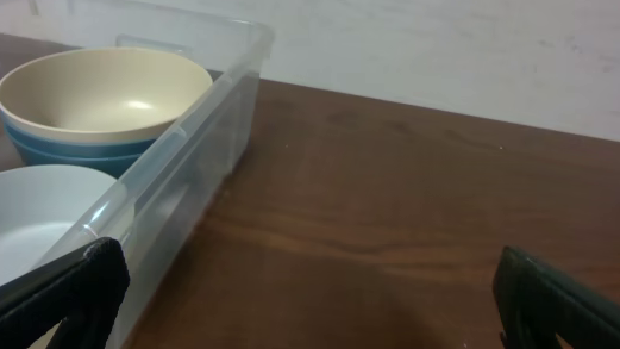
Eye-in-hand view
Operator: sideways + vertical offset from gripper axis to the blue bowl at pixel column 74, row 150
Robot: left: 16.1 cm / down: 5.0 cm
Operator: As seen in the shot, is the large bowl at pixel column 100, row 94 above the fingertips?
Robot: yes
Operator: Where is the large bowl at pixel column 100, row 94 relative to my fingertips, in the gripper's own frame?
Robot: left: 21.0 cm / down: 5.5 cm / forward: 29.8 cm
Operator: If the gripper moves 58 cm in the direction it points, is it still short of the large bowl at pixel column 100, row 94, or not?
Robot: no
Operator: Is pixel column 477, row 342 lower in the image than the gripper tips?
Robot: yes
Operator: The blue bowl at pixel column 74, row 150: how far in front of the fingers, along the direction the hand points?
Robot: approximately 16.4 cm
